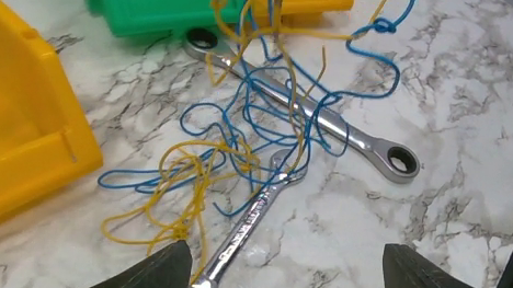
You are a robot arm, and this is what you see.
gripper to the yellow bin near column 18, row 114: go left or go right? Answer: left
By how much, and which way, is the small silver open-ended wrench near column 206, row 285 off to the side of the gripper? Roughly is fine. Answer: 2 inches left
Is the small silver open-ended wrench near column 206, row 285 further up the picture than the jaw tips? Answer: no
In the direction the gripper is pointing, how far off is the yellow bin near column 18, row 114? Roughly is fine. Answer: 6 inches
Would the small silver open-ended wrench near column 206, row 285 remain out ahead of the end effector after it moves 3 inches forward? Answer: no
